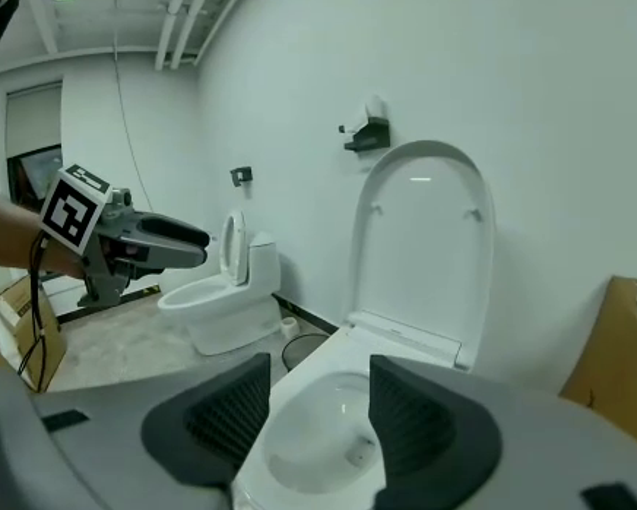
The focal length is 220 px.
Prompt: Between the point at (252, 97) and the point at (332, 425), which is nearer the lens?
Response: point at (332, 425)

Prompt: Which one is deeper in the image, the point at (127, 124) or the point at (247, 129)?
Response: point at (127, 124)

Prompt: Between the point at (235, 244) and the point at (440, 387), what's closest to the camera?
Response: point at (440, 387)

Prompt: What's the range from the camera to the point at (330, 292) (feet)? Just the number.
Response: 4

